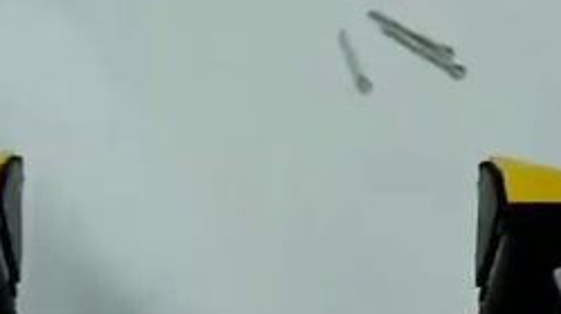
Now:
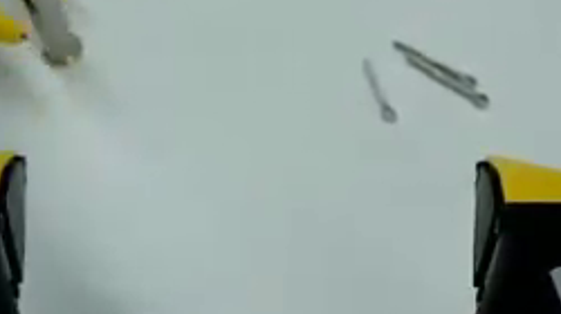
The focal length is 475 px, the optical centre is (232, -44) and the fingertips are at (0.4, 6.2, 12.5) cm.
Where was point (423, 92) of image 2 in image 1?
[399, 62]
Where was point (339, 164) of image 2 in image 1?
[315, 138]
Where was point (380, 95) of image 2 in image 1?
[355, 66]
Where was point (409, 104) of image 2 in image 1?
[384, 74]
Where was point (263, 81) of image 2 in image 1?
[238, 53]
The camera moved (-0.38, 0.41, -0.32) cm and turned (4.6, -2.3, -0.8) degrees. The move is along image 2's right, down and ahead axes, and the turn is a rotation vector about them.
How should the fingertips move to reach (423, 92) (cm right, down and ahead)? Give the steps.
In image 1: (399, 62)
Lens distortion: too large to triangulate
Estimated depth ~ 22.3 cm
Right of the camera ~ 9.8 cm
Down from the camera ~ 7.0 cm
Offset = (right, down, depth) - fingertips = (9.8, 7.0, 22.3) - (0.4, 6.2, 12.5) = (9.4, 0.8, 9.8) cm
Is that point where the fingertips would close? no
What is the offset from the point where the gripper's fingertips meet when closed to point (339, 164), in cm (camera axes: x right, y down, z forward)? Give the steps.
In image 1: (315, 138)
Lens distortion: too large to triangulate
Estimated depth ~ 19.5 cm
Right of the camera ~ 4.8 cm
Down from the camera ~ 9.4 cm
Offset = (right, down, depth) - fingertips = (4.8, 9.4, 19.5) - (0.4, 6.2, 12.5) = (4.4, 3.2, 7.0) cm
Is that point where the fingertips would close? no
